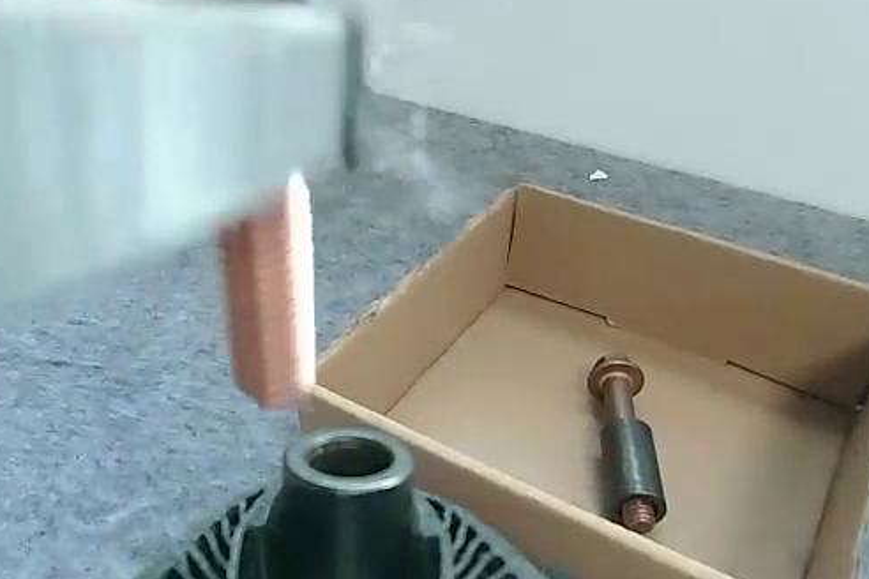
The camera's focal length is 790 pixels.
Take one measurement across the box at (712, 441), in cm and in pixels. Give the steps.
Real span ~ 16.9 cm
Edges: (447, 249), (859, 548)
Apparent span = sqrt((859 - 447)**2 + (548 - 249)**2) = 509 px
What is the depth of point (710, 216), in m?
0.418
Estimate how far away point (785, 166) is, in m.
0.424
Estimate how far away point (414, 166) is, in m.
0.460
